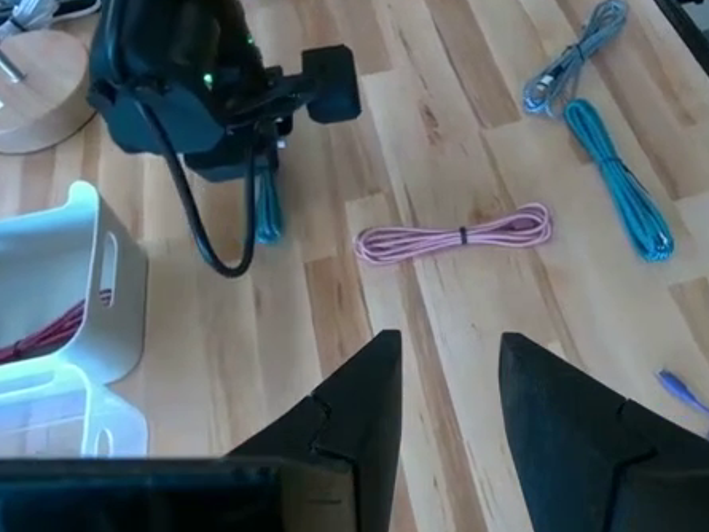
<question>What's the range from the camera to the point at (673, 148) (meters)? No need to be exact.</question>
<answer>It's roughly 0.43 meters from the lens.</answer>
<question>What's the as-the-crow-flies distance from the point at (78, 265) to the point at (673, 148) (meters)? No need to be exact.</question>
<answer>Close to 0.53 meters.</answer>
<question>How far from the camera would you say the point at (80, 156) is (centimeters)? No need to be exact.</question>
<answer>Close to 54 centimeters.</answer>
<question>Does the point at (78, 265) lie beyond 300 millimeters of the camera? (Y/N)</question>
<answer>Y</answer>
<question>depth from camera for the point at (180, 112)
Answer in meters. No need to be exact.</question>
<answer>0.29 meters, roughly.</answer>
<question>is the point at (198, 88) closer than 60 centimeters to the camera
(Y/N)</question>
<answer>Y</answer>
